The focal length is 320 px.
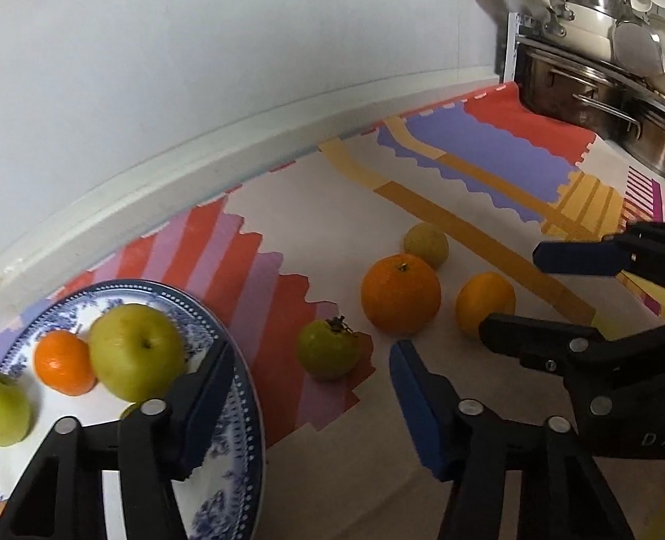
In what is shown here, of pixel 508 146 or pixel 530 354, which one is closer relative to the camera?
pixel 530 354

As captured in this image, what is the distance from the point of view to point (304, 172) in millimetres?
266

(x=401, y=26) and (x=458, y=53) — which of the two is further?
(x=458, y=53)

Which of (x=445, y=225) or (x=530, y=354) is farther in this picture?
(x=445, y=225)

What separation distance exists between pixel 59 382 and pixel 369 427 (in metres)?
0.161

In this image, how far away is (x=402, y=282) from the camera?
0.480ft

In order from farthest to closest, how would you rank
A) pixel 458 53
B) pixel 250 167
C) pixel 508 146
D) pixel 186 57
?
1. pixel 458 53
2. pixel 508 146
3. pixel 250 167
4. pixel 186 57

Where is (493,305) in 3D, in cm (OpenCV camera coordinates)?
(7.9, 1.7, 14.2)

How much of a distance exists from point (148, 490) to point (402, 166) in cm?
29.2

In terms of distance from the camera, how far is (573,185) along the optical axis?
0.258 metres

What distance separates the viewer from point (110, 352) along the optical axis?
0.358 feet

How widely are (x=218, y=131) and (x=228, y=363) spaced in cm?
20.2

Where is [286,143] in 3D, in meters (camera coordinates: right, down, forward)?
(-0.039, -0.111, 0.262)

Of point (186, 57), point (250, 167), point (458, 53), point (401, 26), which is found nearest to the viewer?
point (186, 57)

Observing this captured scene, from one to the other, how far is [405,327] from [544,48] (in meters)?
0.500

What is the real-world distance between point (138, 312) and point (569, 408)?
219mm

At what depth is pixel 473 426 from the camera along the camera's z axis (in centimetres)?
6.7

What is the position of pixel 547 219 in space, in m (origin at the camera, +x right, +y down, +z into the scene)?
(0.181, -0.041, 0.222)

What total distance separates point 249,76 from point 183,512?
0.288 m

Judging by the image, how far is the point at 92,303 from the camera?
6.77 inches

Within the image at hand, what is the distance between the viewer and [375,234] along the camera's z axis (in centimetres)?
21.9

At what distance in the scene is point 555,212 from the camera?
22.8 cm

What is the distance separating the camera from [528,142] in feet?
1.062
